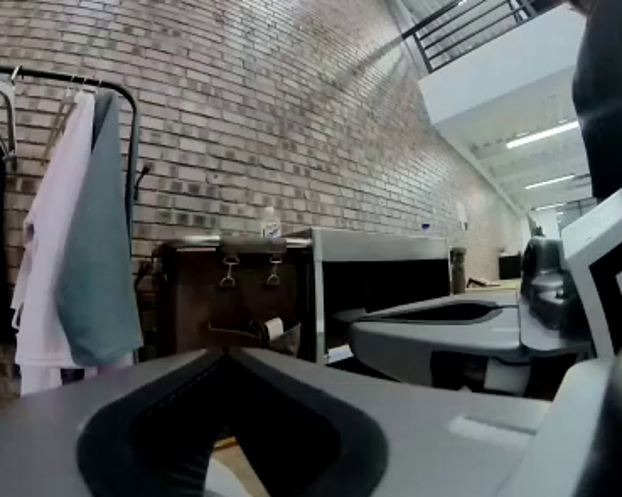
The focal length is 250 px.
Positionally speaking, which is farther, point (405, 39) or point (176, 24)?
point (405, 39)

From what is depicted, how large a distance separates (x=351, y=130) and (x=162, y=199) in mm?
1319

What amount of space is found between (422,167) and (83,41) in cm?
265.5

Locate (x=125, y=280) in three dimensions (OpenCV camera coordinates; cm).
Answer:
(-29.2, 5.9, 33.6)

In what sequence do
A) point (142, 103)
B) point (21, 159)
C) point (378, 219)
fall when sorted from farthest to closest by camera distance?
point (378, 219) > point (142, 103) > point (21, 159)

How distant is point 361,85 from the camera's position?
73.38 inches

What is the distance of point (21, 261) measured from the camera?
431 millimetres

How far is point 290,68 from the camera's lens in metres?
1.321

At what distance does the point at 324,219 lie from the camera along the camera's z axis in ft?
4.399

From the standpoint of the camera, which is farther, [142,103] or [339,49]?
[339,49]

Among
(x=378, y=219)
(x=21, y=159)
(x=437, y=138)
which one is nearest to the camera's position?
(x=21, y=159)

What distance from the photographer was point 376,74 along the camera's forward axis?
6.918ft

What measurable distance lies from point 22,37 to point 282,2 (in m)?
1.700

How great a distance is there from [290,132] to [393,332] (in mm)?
1282

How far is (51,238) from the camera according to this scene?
0.807 feet

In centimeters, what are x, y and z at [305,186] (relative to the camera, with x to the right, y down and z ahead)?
(-1.8, -31.1, 127.4)

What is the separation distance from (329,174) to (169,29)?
1111mm

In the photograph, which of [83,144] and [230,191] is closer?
[83,144]

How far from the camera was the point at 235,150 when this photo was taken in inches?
39.45

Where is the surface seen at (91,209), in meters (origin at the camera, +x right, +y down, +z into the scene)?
(-0.329, -0.056, 0.289)

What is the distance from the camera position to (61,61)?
487 mm

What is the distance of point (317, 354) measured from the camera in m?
0.584

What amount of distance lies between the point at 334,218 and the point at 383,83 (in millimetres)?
1643
